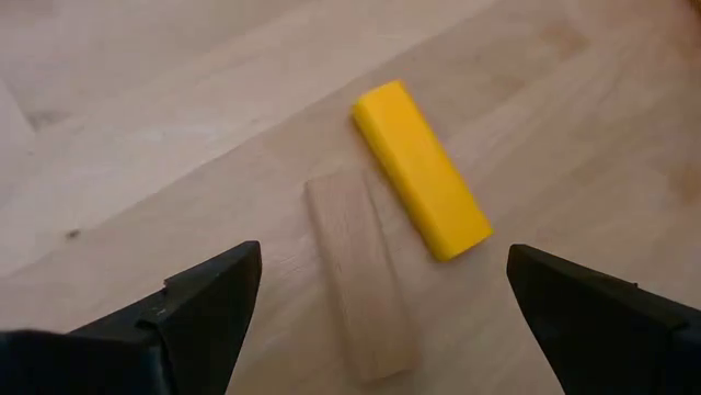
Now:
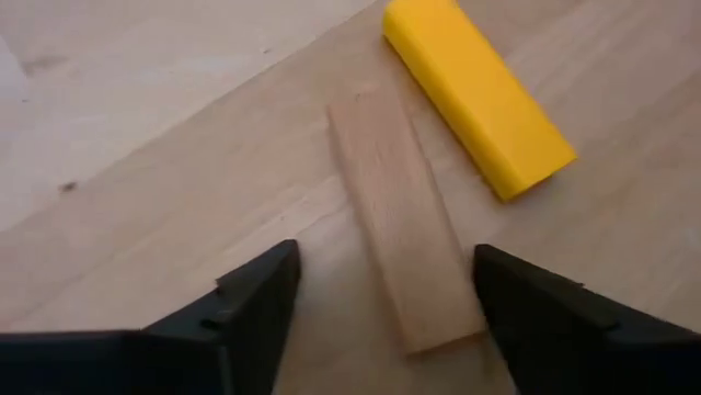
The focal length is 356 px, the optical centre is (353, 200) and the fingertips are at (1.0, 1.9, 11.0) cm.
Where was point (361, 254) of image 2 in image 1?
[327, 299]
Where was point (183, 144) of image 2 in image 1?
[177, 200]
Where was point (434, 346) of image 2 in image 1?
[382, 377]
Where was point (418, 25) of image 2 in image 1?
[380, 119]
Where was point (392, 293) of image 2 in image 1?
[351, 333]
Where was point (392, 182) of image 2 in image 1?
[354, 246]
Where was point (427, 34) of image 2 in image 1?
[386, 127]
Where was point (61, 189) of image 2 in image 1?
[67, 236]
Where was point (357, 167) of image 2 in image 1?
[329, 233]
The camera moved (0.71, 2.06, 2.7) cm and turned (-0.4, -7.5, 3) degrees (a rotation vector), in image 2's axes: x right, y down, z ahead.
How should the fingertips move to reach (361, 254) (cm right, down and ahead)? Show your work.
Match in image 1: (327, 299)
Lens distortion: small
With the camera's turn undone = (327, 299) rotated by (0.4, 7.5, -3) degrees = (379, 296)
Shift in y = 296 − 254 = 42 px
Pixels from centre = 296 − 200 = 96 px
Depth = (focal length × move down − pixels from centre × move ahead) ÷ shift = (356 × 2.06 − 96 × 2.7) ÷ 42 = (733.36 − 259.2) ÷ 42 = 474.16 ÷ 42 = 11.3 cm
Right of the camera = (x − centre x) × depth ÷ focal length = (361 − 353) × 11.3 ÷ 356 = 0.3 cm
Down from the camera = (y − centre y) × depth ÷ focal length = (254 − 200) × 11.3 ÷ 356 = 1.7 cm
Offset = (right, down, depth) − fingertips = (0.3, 1.7, 11.3) − (1.0, 1.9, 11.0) = (-0.7, -0.2, 0.3) cm
Between the fingers? yes
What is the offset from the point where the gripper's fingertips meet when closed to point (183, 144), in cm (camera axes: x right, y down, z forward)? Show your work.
Match in image 1: (177, 200)
Lens distortion: small
With the camera's turn undone = (177, 200) rotated by (0.4, 7.5, -3) degrees = (232, 205)
Shift in y = 205 − 144 = 61 px
Pixels from centre = 205 − 200 = 5 px
Depth = (focal length × move down − pixels from centre × move ahead) ÷ shift = (356 × 2.06 − 5 × 2.7) ÷ 61 = (733.36 − 13.5) ÷ 61 = 719.86 ÷ 61 = 11.8 cm
Right of the camera = (x − centre x) × depth ÷ focal length = (183 − 353) × 11.8 ÷ 356 = -5.6 cm
Down from the camera = (y − centre y) × depth ÷ focal length = (144 − 200) × 11.8 ÷ 356 = -1.9 cm
Offset = (right, down, depth) − fingertips = (-5.6, -1.9, 11.8) − (1.0, 1.9, 11.0) = (-6.6, -3.8, 0.8) cm
Between the fingers? no
